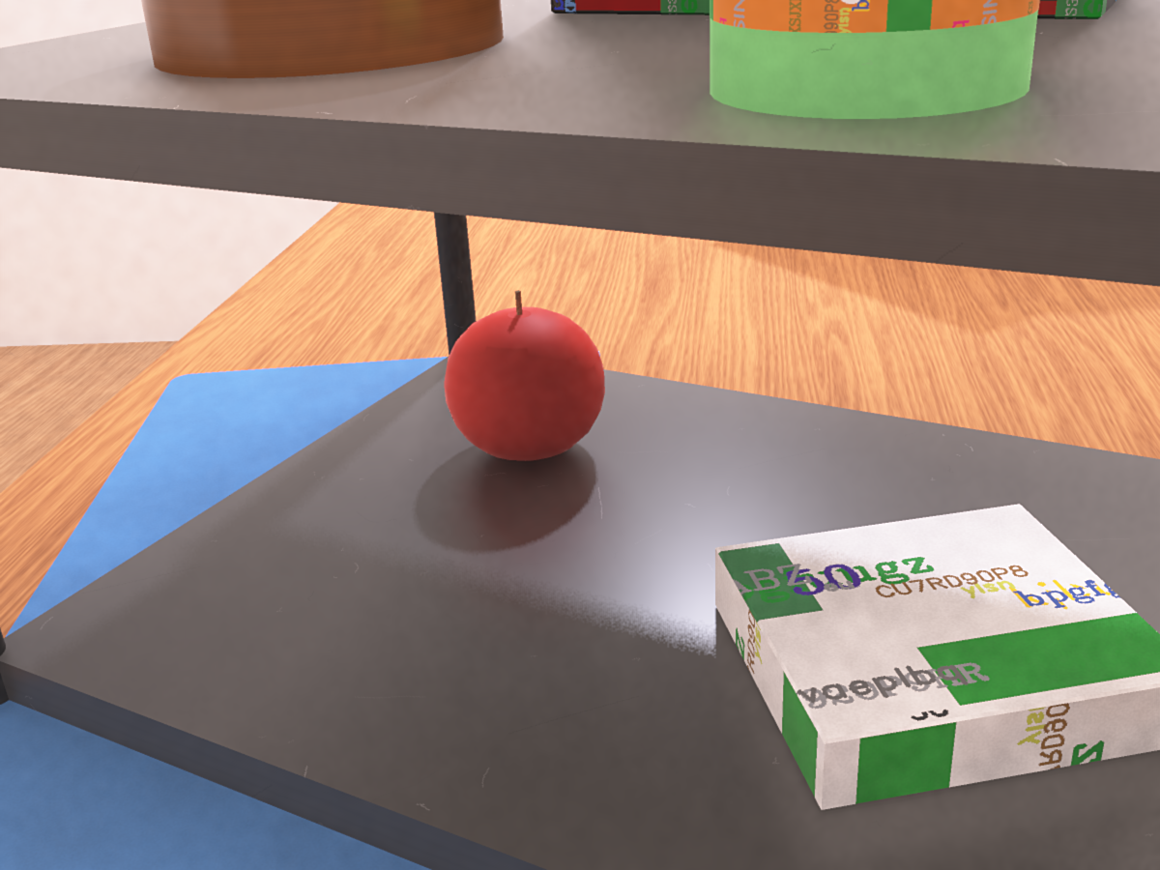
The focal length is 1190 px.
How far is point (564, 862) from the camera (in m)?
0.310
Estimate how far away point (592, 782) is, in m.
0.336
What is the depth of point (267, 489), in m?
0.506
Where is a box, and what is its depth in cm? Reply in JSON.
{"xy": [939, 652], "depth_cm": 34.2}
